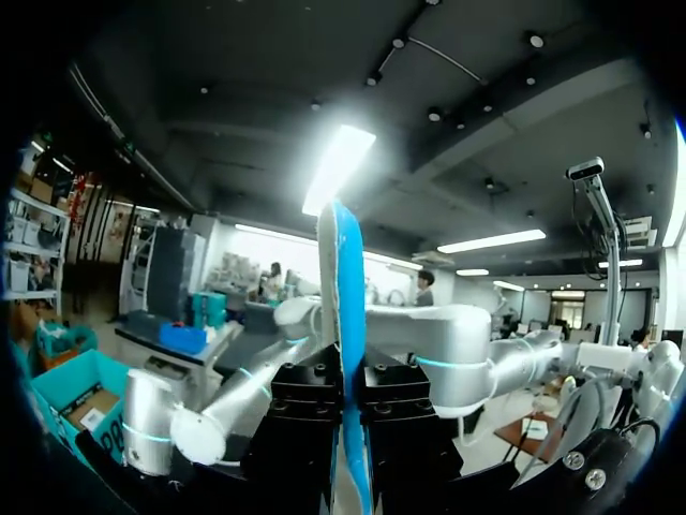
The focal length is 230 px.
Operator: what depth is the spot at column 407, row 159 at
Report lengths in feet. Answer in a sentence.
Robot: Looking through the camera, the spot at column 407, row 159 is about 8.5 ft away.
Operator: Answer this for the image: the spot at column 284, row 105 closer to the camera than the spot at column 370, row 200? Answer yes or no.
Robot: Yes.
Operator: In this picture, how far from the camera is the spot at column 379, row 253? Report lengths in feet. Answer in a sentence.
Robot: Looking through the camera, the spot at column 379, row 253 is about 17.3 ft away.
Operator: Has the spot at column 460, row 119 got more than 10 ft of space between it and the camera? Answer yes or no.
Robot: No.
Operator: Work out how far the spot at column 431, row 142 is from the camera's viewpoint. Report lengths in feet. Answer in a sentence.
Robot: The distance between the camera and the spot at column 431, row 142 comes out to 7.0 ft.
